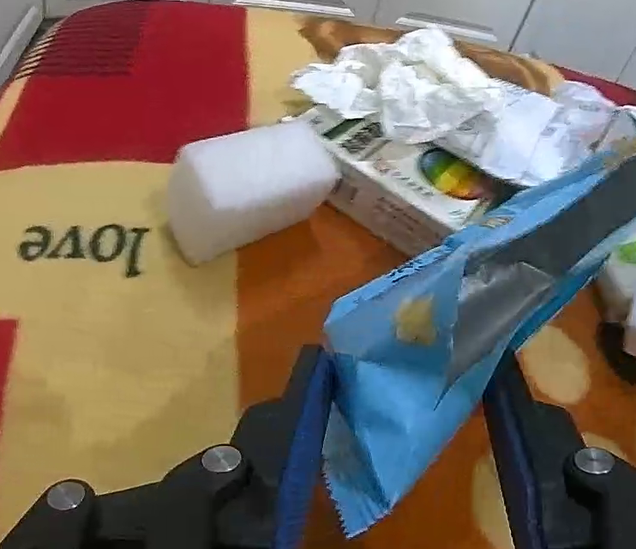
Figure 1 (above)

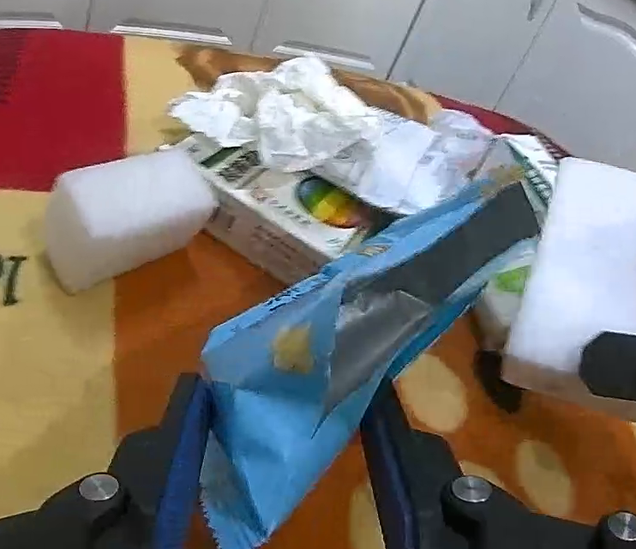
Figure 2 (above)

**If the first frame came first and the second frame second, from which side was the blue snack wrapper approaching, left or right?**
Right

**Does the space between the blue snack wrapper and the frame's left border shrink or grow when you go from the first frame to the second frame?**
Shrink

